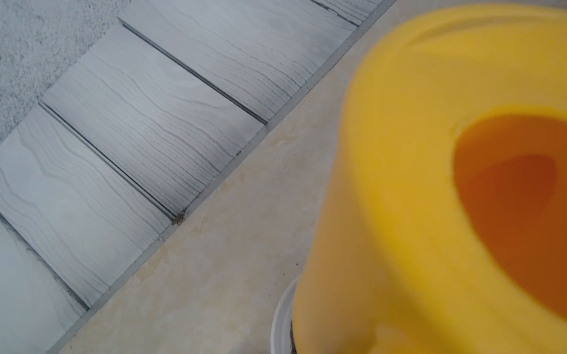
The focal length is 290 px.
Operator: Would point <304, 88> be farther from the viewpoint than point <38, 65>? Write 1 for yes and 0 for no.
Robot: 1
Operator: Find the depth of point <79, 220>. I need it in cm. Leave out the unit.
Robot: 40.5
Operator: How far is point <38, 65> located from point <49, 65> (cm)? Leave out the unit.
Robot: 1.0
Operator: Find out if point <1, 8> is farther than 20 centimeters from the camera
Write 1 for yes and 0 for no.
Robot: 1
Operator: What's the z-distance of point <257, 243> from the camera (cm)? Leave out the unit.
Robot: 41.0
Operator: Let me check the distance from point <31, 318> to point <1, 8>. I need it in cm. Leave out the unit.
Robot: 42.0
Operator: Quick one: depth of point <31, 318> (cm)? Leave out the unit.
Robot: 43.1
